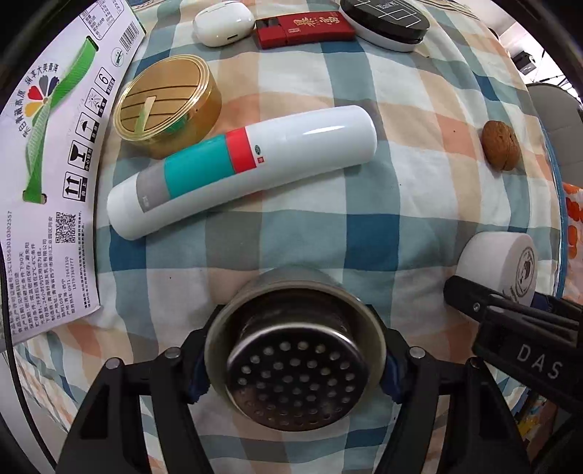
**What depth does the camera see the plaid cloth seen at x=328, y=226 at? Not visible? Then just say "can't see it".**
Approx. 122 mm

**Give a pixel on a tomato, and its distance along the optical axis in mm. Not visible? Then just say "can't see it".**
can't see it

